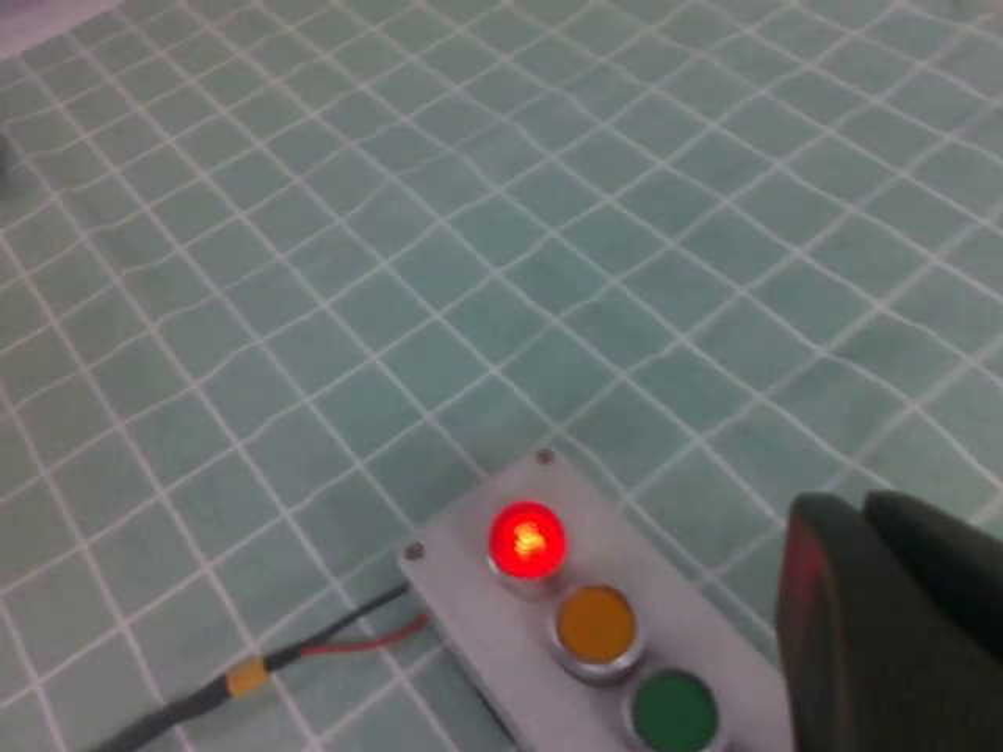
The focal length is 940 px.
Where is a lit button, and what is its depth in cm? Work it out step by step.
Position in the image: (528, 539)
Edges: (528, 502), (528, 580)
Apparent span = 580 - 502 = 78 px
Real span ≈ 2.7 cm
Distance from the camera = focal length × real span / apparent span = 940 × 2.7 / 78 = 32.5 cm
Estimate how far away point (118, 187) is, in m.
0.600
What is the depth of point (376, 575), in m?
0.405
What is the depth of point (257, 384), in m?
0.482
